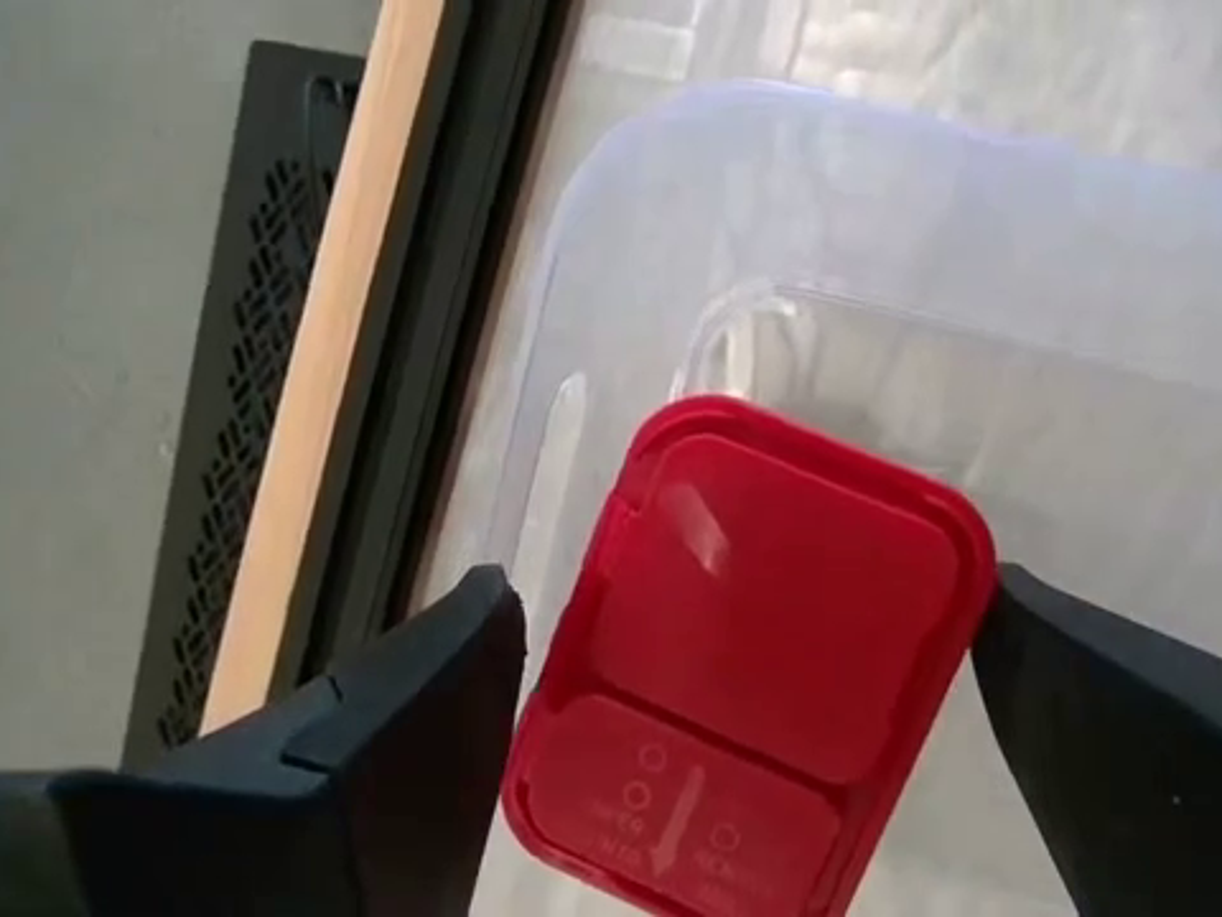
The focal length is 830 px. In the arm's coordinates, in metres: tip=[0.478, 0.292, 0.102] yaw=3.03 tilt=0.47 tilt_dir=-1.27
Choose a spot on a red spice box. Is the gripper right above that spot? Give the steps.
Red spice box: pixel (737, 668)
Going straight down, the gripper lands at: (745, 612)
Offset right in the picture ≈ 0.002 m
Offset up in the picture ≈ -0.005 m
Picture right, in the arm's axes = (cos(yaw), sin(yaw)) = (cos(3.03), sin(3.03)) = (-0.994, 0.111)
Picture up, in the arm's axes = (-sin(yaw), cos(yaw)) = (-0.111, -0.994)
Move = offset right × picture right + offset up × picture up = 0.002 × (-0.994, 0.111) + (-0.005) × (-0.111, -0.994) = (-0.001, 0.005) m
New position = tip + move = (0.478, 0.292) + (-0.001, 0.005) = (0.477, 0.297) m
Distance to move = √((-0.001)² + 0.005²) = 0.005 m
Lined up (within 0.02 m)? 0.005 < 0.02, so yes
